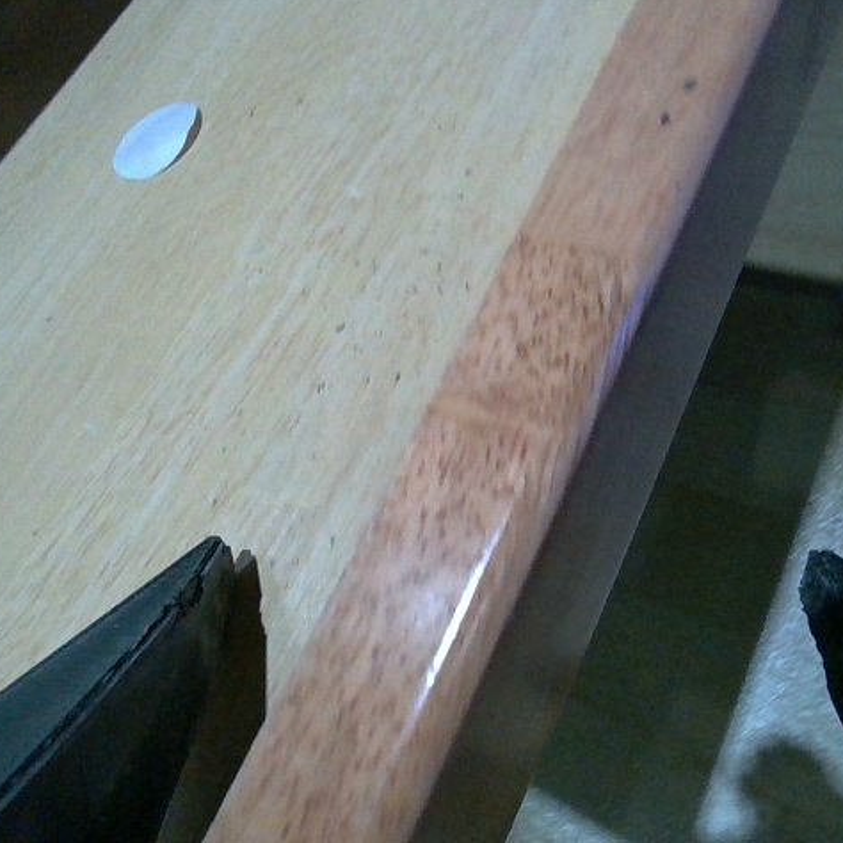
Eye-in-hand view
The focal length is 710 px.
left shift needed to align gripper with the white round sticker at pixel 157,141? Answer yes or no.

yes

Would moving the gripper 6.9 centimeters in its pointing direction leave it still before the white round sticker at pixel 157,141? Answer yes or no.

yes

